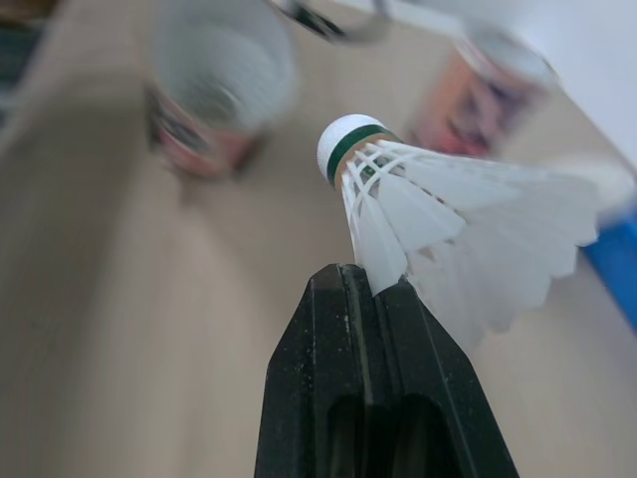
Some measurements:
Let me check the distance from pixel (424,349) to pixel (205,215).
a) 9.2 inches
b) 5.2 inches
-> a
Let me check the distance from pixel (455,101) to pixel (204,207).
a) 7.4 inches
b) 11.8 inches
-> a
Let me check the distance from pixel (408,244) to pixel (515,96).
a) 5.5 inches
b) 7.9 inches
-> b
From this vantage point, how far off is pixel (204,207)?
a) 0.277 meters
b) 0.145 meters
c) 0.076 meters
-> a
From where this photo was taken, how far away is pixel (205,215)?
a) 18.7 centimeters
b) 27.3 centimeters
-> b
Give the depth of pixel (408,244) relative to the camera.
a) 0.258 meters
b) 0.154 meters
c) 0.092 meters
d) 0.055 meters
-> c
